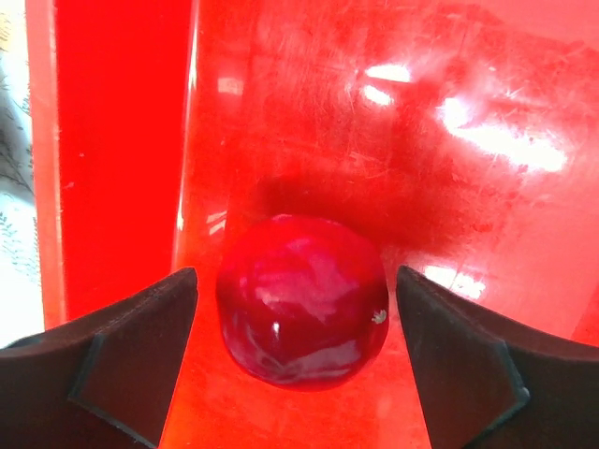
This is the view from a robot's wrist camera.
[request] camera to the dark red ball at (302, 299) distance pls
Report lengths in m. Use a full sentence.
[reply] The range from the camera to the dark red ball at (302, 299) is 0.134 m.
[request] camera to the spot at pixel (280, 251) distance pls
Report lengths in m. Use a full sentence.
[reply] The range from the camera to the spot at pixel (280, 251) is 0.142 m.
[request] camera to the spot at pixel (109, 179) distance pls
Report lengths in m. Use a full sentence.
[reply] The range from the camera to the spot at pixel (109, 179) is 0.162 m.
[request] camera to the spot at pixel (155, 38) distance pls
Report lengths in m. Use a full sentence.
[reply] The range from the camera to the spot at pixel (155, 38) is 0.164 m.
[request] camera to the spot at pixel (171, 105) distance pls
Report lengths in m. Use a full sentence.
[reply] The range from the camera to the spot at pixel (171, 105) is 0.187 m.
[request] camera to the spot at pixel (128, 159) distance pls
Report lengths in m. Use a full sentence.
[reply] The range from the camera to the spot at pixel (128, 159) is 0.169 m.
